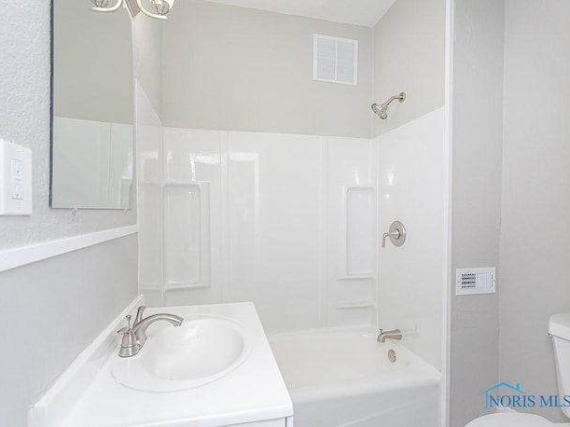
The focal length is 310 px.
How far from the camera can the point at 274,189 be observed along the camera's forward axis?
225 centimetres

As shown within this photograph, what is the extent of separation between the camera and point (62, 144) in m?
0.75

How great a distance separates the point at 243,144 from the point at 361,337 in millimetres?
1681

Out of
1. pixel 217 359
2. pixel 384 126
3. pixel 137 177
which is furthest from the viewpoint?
pixel 384 126

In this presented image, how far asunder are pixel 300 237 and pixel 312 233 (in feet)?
0.31

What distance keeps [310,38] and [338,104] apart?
0.53 m

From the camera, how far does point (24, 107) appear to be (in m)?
0.60

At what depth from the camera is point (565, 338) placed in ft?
4.04

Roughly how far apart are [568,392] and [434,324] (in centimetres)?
58

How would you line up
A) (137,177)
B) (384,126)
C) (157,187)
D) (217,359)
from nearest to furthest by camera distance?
(217,359)
(137,177)
(157,187)
(384,126)

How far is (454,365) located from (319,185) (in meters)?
1.40

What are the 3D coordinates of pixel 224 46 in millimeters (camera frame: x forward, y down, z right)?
(2180, -1197, -433)

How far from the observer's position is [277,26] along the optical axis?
7.42ft

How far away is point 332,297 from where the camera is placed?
7.82 feet

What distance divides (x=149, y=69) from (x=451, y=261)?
1943 millimetres

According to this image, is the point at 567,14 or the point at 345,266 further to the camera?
the point at 345,266

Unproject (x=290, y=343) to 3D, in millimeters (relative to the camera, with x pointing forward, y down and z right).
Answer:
(2223, 947, 41)

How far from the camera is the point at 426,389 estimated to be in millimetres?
1624

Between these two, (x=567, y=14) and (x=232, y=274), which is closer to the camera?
(x=567, y=14)

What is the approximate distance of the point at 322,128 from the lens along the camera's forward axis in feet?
7.72

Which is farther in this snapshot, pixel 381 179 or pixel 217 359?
pixel 381 179

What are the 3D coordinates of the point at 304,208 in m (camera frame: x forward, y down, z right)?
(2.31, -0.04, 0.15)

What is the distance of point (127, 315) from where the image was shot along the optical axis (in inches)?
46.2
